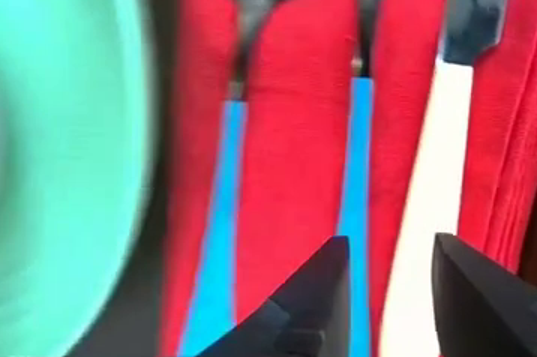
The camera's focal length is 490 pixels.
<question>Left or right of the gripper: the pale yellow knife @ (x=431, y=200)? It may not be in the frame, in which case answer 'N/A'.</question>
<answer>Right.</answer>
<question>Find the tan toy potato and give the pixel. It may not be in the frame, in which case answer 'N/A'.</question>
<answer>N/A</answer>
